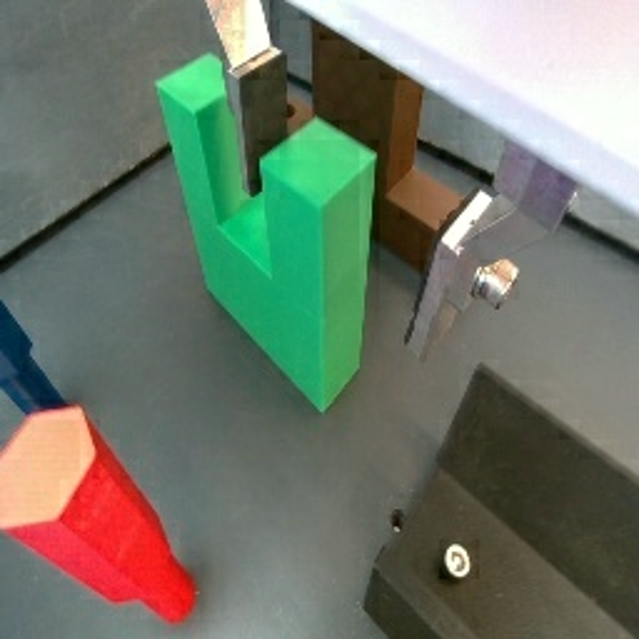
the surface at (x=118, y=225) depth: 28.2 centimetres
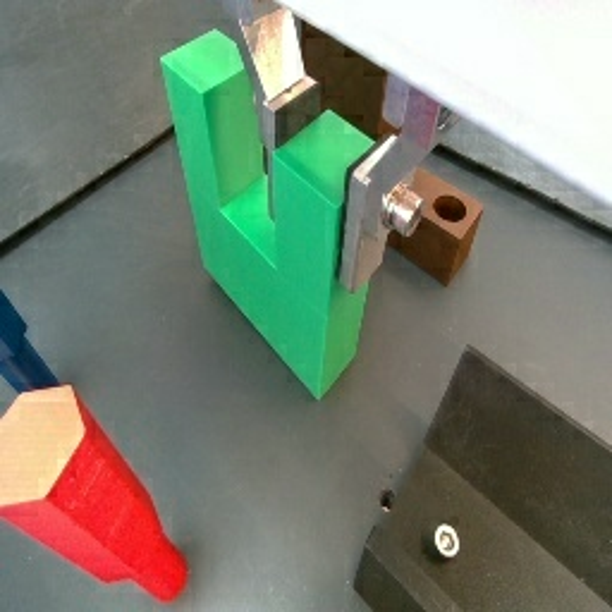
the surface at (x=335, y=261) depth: 14.2 centimetres
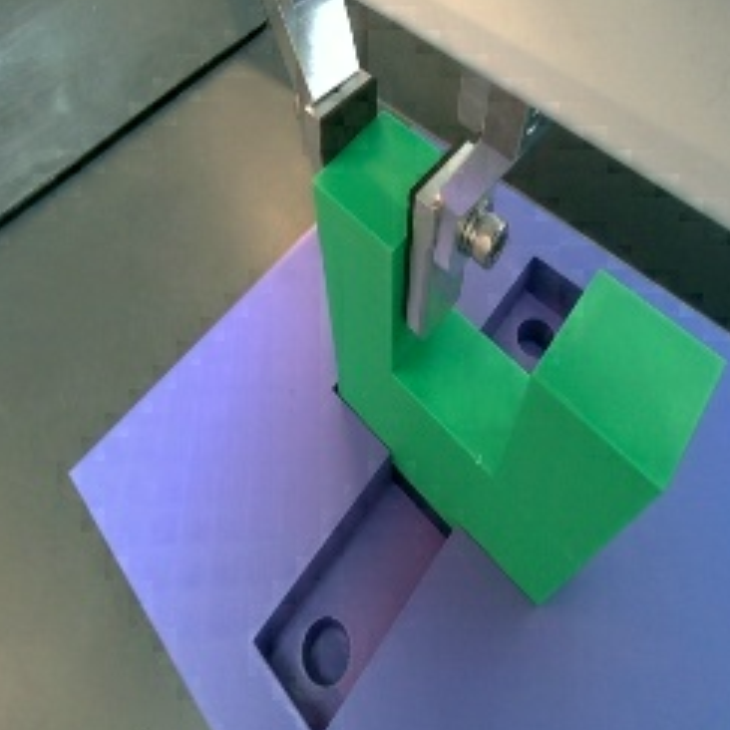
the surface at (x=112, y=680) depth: 21.2 centimetres
